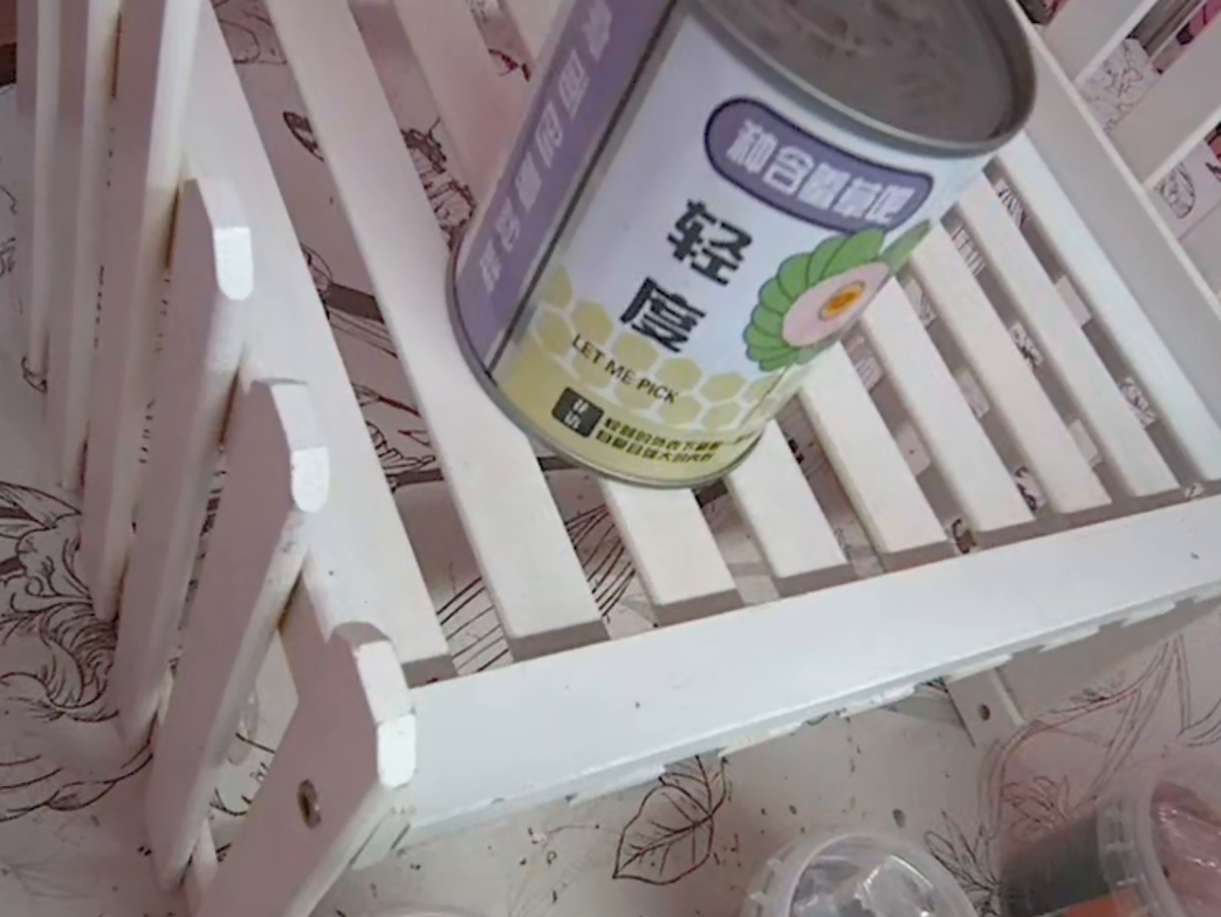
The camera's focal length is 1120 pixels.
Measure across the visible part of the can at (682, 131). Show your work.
True size ≈ 6.4 cm
Edge pixels: (560, 28), (874, 294)
Size in the image = √((874 - 560)² + (294 - 28)²) = 412 px
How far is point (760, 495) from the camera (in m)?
0.233
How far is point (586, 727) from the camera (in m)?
0.179
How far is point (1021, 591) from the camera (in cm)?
23.5
